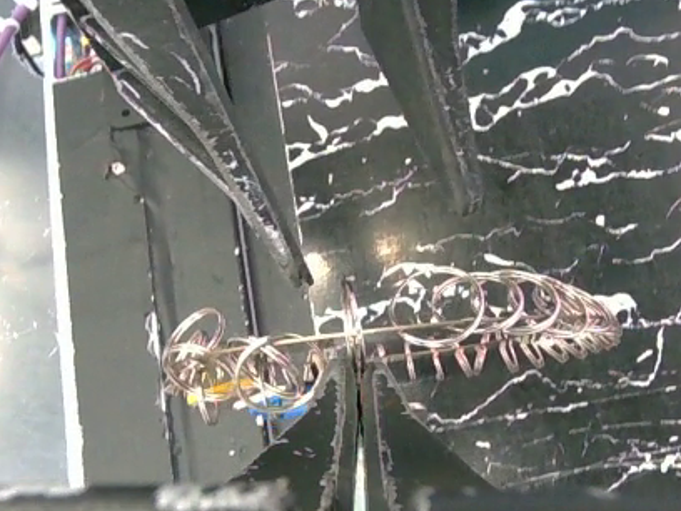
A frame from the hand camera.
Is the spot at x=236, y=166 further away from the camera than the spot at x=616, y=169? no
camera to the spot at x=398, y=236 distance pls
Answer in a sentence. The depth of the spot at x=398, y=236 is 43.5cm.
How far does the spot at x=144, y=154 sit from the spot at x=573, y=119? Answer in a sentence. The estimated distance from the spot at x=144, y=154 to the spot at x=573, y=119 is 29.8cm.
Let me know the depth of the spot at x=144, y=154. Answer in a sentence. From where the picture was taken, the spot at x=144, y=154 is about 46.9cm away.
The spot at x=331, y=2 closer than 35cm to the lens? no
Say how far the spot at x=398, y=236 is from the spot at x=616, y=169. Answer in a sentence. The Euclidean distance from the spot at x=398, y=236 to the spot at x=616, y=169 measures 15.2cm.
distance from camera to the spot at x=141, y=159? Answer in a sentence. The depth of the spot at x=141, y=159 is 46.8cm.
